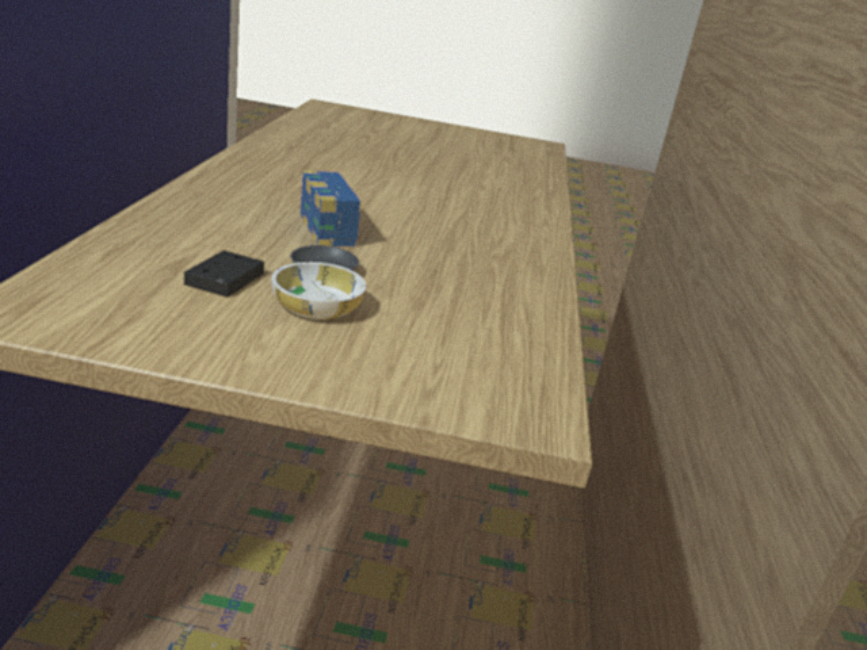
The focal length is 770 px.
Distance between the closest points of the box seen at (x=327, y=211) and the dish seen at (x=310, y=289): 12.3 centimetres
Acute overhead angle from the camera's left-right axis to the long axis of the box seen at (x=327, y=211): 70 deg
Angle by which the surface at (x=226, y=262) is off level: 0 deg
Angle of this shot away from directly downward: 64 deg
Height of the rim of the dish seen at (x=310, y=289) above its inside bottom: 2.6 centimetres
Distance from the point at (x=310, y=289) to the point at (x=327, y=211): 14.9 centimetres
